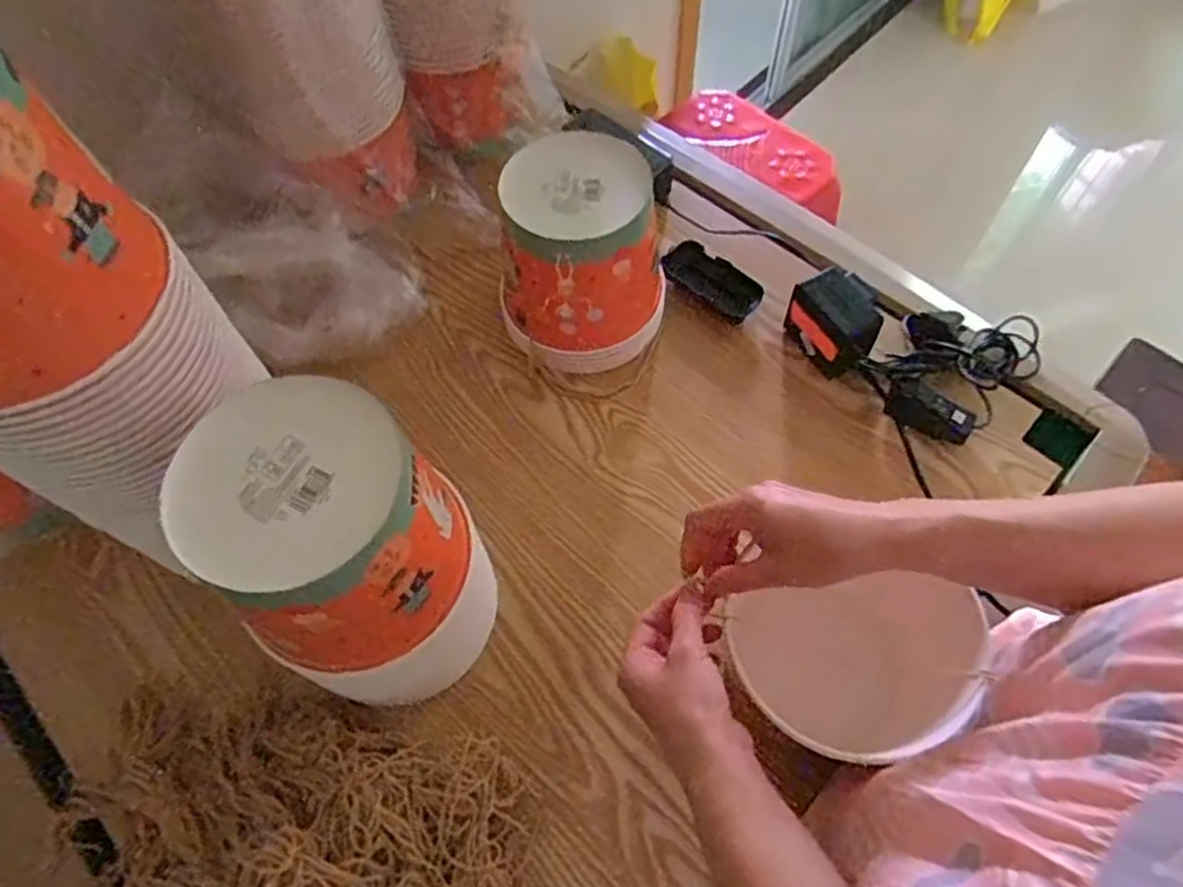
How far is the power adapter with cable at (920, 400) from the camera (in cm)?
68.1
